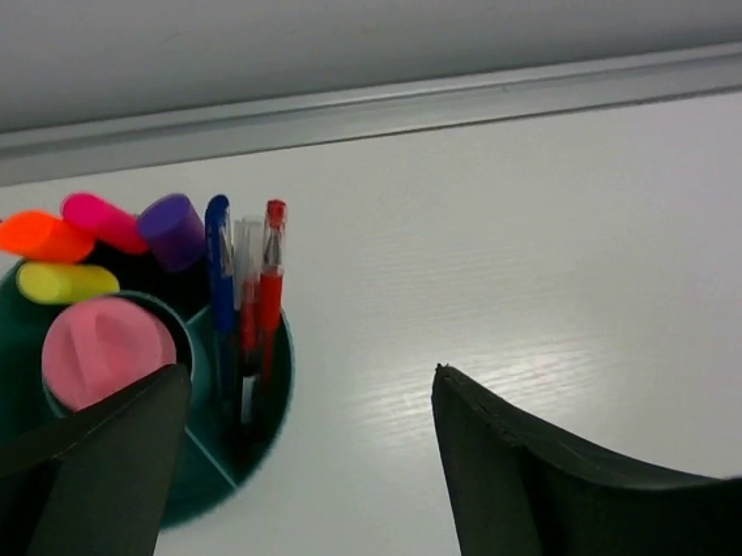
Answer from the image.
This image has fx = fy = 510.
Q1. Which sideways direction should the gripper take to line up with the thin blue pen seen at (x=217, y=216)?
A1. Left

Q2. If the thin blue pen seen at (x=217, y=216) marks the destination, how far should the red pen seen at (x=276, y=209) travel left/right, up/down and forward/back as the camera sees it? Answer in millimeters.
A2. Left 24 millimeters / down 4 millimeters / back 4 millimeters

